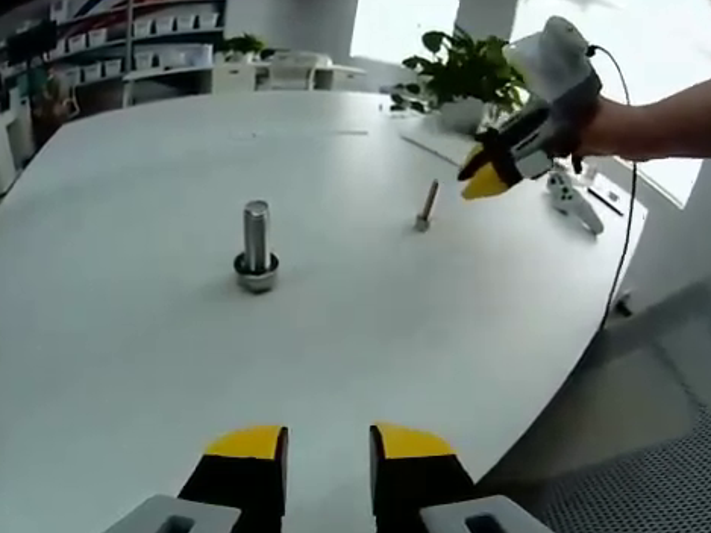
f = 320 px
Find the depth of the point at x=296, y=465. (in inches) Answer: 5.8 in
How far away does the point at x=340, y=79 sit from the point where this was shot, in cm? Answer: 274.4 cm
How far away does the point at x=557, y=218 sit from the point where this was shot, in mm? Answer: 533 mm
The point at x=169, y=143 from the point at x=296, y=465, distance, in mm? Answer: 564 mm
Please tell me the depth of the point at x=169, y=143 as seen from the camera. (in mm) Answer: 482 mm
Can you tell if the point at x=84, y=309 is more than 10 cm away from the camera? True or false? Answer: True
